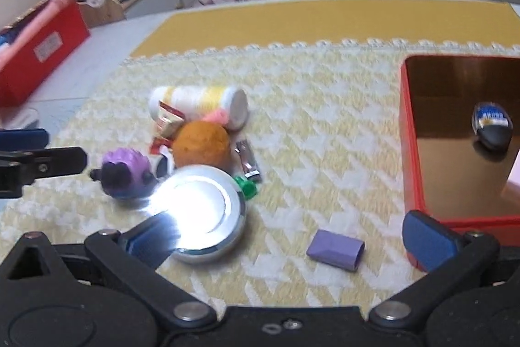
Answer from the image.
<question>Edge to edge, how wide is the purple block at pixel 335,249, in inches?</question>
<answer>around 0.9 inches</answer>
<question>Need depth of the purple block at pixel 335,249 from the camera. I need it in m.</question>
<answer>around 0.226 metres</answer>
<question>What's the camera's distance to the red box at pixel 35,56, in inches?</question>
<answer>around 22.3 inches</answer>
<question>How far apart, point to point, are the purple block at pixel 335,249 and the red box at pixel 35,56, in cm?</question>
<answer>around 72.2 centimetres</answer>
